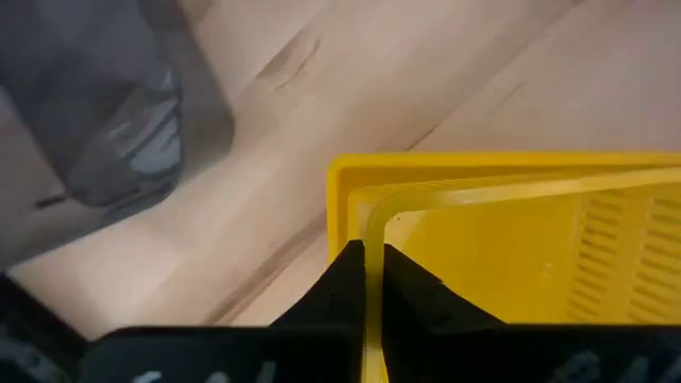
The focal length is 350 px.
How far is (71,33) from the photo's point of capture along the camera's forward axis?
0.197 meters

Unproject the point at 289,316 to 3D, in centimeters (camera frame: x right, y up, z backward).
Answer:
(-0.8, -2.2, -6.1)

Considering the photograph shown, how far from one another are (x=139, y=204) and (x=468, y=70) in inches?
8.57

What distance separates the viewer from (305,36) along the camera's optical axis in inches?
7.59

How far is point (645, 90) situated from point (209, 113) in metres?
0.251

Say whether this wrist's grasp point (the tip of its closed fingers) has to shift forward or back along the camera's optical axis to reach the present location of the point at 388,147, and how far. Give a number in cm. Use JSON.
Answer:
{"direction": "forward", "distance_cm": 9.6}

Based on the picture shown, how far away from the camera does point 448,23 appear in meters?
0.188

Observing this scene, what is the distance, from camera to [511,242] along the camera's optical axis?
0.191 meters

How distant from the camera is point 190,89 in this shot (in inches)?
7.97

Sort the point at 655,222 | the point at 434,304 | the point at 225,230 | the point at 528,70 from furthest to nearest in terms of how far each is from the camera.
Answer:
the point at 225,230
the point at 528,70
the point at 655,222
the point at 434,304

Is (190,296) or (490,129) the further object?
(190,296)

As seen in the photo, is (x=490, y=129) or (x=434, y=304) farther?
(x=490, y=129)

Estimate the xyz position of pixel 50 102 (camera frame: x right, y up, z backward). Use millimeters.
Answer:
(-175, 56, -208)

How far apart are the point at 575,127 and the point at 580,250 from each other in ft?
0.233

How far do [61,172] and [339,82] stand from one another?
0.187 meters

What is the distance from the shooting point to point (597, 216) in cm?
17.9

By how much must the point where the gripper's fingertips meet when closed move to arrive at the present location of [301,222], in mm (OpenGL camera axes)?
(-33, 0, -110)

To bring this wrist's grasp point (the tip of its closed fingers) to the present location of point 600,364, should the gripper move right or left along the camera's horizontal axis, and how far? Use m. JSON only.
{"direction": "right", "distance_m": 0.017}

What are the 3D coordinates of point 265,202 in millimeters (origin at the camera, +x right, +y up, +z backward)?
(-45, -5, -217)

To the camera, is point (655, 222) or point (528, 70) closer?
point (655, 222)

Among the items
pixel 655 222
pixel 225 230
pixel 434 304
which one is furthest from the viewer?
pixel 225 230

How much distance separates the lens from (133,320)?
0.792ft

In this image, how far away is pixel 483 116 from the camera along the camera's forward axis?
0.199m

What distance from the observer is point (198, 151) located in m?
0.211

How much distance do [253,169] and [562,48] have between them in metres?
0.189

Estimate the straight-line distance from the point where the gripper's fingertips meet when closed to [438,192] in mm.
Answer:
35

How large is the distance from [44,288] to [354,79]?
10.07 inches
